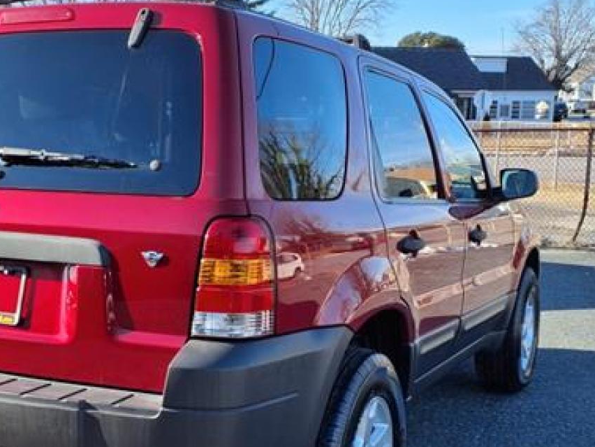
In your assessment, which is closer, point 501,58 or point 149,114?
point 149,114

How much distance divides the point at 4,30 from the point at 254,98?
0.96m

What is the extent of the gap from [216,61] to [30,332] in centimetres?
103

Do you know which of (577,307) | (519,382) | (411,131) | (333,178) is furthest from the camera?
(577,307)

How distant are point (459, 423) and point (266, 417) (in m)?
2.64

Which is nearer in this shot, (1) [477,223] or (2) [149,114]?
(2) [149,114]

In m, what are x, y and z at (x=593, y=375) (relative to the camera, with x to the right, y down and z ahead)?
(2.06, 1.06, 5.94)

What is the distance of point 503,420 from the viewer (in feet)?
16.1

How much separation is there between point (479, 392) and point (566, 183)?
18298 millimetres

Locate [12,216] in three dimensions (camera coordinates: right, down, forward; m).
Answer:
(-0.90, -0.02, 2.57)

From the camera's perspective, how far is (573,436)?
4680 mm

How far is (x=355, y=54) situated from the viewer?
350 centimetres

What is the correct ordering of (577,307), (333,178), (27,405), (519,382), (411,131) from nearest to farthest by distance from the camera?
(27,405) → (333,178) → (411,131) → (519,382) → (577,307)

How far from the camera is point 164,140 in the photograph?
255 cm

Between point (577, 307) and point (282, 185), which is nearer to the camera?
point (282, 185)

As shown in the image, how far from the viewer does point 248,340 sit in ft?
8.02

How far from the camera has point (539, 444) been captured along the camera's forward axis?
4532mm

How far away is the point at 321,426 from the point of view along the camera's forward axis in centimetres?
280

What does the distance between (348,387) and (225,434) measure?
0.65 meters

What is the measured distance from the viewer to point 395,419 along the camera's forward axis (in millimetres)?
3308

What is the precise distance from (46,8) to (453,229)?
7.12 ft

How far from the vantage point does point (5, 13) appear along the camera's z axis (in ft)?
9.51

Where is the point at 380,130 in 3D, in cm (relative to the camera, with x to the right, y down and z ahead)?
(34, -38, 355)
